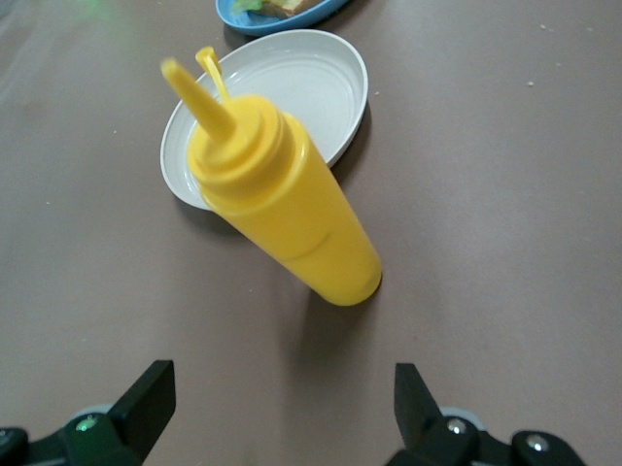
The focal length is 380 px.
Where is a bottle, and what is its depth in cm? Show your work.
Pixel: (292, 218)
Opposite edges: (213, 210), (316, 149)
Apparent size = √((316 - 213)² + (210 - 149)²) = 120 px
True size ≈ 4.4 cm
Distance = focal length × true size / apparent size = 380 × 4.4 / 120 = 13.9 cm
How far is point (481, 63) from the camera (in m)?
0.294
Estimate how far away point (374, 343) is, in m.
0.232
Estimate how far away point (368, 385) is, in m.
0.222
